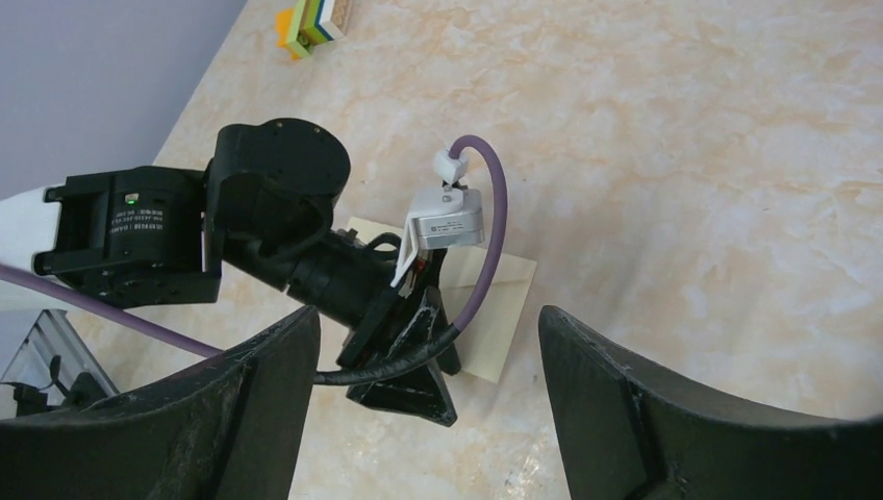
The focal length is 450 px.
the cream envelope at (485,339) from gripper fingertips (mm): 257
